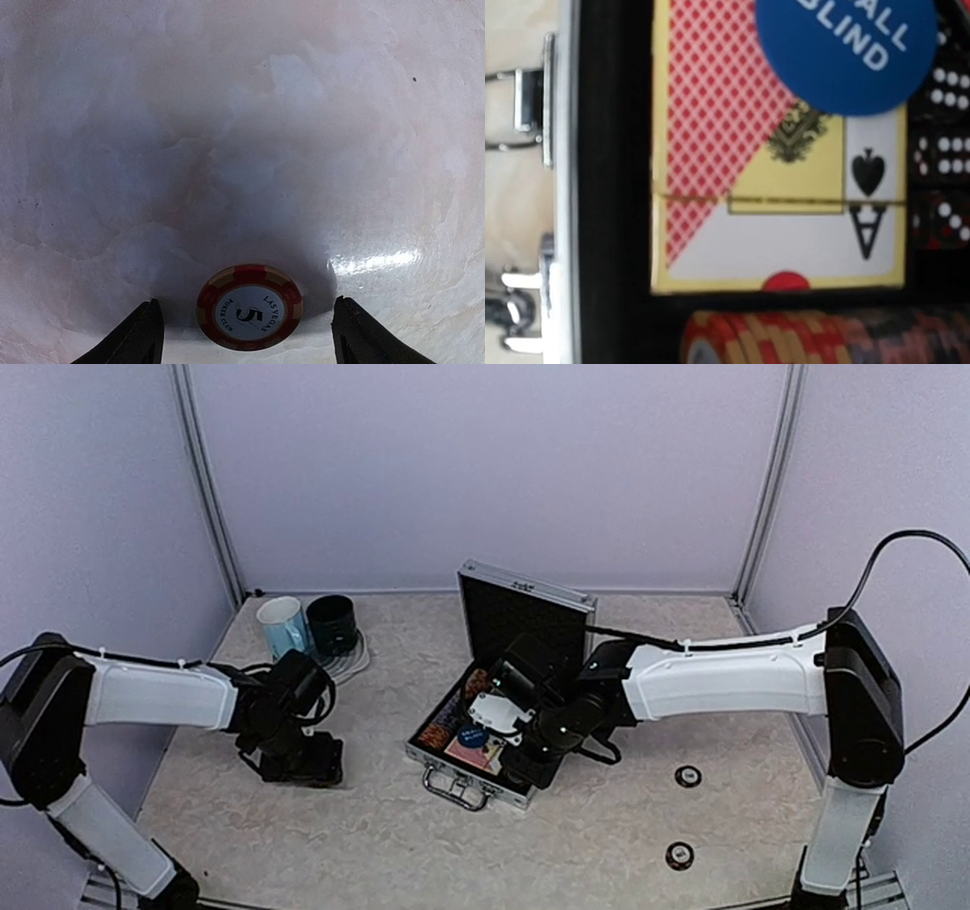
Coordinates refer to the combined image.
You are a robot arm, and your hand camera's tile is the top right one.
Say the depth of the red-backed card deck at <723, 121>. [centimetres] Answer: 13.1 cm.
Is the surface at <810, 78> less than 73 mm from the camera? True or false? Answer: False.
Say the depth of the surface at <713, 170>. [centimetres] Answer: 13.1 cm.
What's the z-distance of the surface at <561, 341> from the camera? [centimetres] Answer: 11.7 cm.
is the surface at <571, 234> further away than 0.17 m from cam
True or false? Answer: False.
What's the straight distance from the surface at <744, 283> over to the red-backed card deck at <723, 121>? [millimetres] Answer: 38 mm.
